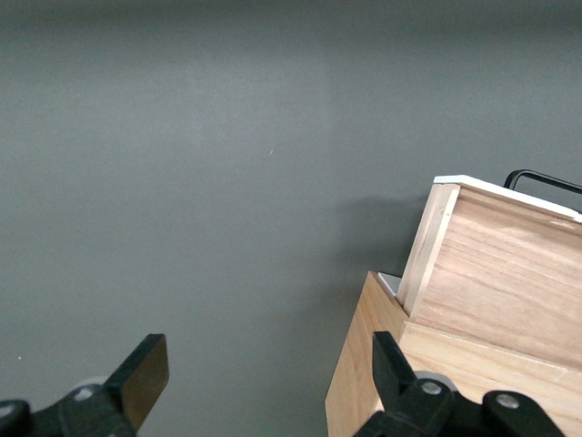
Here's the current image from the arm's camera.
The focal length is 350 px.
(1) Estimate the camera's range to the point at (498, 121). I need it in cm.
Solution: 55.2
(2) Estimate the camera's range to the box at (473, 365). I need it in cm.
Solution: 39.3
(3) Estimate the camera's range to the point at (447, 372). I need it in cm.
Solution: 39.4
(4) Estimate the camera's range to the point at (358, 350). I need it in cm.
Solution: 52.3
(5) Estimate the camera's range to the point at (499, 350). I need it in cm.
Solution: 39.2
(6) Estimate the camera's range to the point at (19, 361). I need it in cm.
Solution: 63.1
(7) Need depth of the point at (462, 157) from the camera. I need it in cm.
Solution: 56.2
